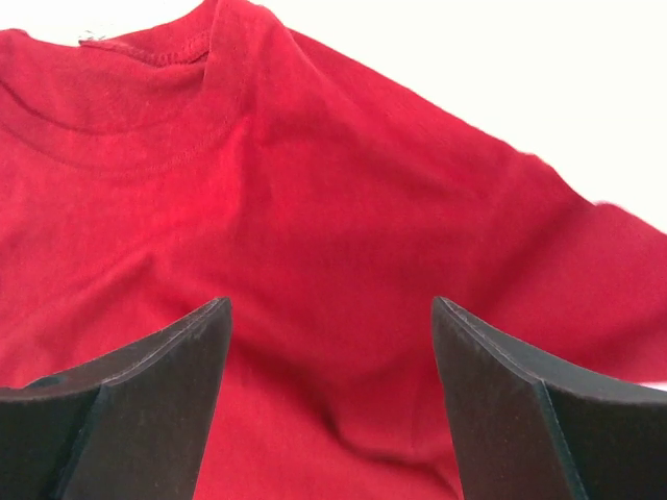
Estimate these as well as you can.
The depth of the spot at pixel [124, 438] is 2.9 in.
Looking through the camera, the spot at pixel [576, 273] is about 7.4 in away.
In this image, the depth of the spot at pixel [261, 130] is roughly 8.1 in.
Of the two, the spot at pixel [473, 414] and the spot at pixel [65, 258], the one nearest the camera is the spot at pixel [473, 414].
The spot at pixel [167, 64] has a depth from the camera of 8.3 in.
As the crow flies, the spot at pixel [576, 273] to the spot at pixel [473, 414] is 4.6 in.
